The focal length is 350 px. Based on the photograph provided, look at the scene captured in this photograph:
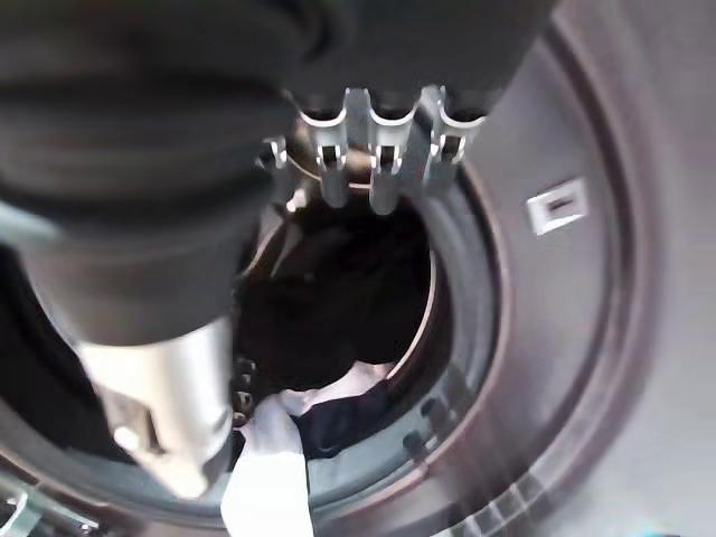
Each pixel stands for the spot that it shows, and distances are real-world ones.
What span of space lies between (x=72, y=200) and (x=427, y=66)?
0.207 feet

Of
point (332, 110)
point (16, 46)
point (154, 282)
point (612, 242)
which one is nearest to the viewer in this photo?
point (16, 46)

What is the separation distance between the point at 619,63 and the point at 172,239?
0.605ft

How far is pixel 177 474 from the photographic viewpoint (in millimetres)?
114

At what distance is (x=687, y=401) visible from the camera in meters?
0.214

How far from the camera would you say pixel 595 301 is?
0.638 ft

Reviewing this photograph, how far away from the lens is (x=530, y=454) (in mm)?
242

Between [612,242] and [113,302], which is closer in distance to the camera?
[113,302]

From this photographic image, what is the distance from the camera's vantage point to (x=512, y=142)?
0.164 meters

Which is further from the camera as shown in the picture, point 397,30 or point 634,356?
point 634,356

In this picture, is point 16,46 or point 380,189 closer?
point 16,46

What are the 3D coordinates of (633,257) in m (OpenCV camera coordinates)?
(0.151, -0.014, 0.182)

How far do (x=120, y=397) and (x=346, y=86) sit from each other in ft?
0.289

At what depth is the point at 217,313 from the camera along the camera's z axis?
0.272 feet

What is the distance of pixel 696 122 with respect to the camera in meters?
0.147

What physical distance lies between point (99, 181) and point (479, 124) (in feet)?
0.356

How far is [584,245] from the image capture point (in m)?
0.183

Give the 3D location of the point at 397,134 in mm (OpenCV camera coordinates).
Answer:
(20, -53, 123)

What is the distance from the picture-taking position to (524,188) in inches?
6.83

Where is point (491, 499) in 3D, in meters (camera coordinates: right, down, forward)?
(0.111, 0.159, 0.262)

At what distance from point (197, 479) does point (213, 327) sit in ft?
0.222

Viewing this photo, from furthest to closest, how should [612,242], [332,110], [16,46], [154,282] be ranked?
[612,242]
[332,110]
[154,282]
[16,46]

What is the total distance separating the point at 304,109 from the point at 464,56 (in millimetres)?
61
